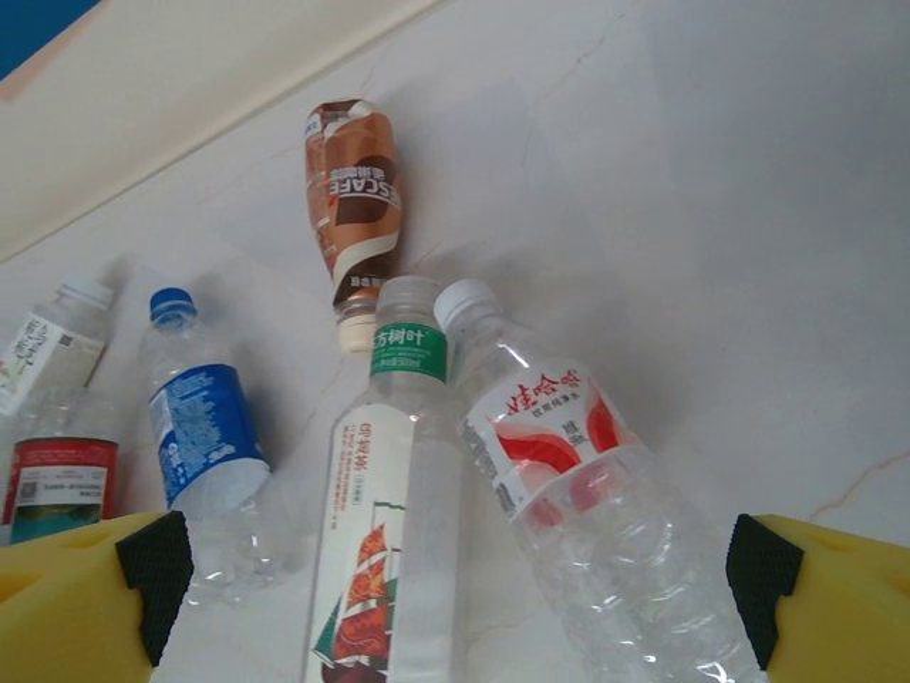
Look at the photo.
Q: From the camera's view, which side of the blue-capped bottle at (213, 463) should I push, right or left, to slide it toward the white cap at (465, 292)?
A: left
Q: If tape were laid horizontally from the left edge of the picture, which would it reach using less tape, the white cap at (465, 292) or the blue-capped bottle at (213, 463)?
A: the blue-capped bottle
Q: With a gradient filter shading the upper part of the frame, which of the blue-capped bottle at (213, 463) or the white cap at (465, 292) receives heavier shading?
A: the white cap
